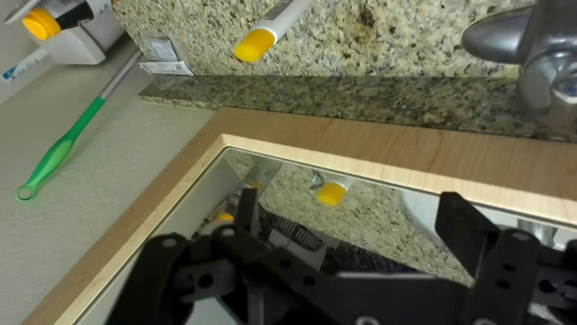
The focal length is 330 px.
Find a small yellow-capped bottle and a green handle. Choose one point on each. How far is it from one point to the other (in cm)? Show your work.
Small yellow-capped bottle: pixel (269, 30), depth ≈ 33.2 cm
Green handle: pixel (55, 156), depth ≈ 64.8 cm
Offset across the image ≈ 45.3 cm
Depth offset = 64.8 − 33.2 = 31.6 cm
Straight-line distance = √(offset across the image² + depth offset²) = √(45.3² + 31.6²) = 55.2 cm
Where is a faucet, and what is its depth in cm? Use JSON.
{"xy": [525, 36], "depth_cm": 26.2}
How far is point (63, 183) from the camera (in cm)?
61.8
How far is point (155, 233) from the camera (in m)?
0.403
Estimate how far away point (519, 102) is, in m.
0.245
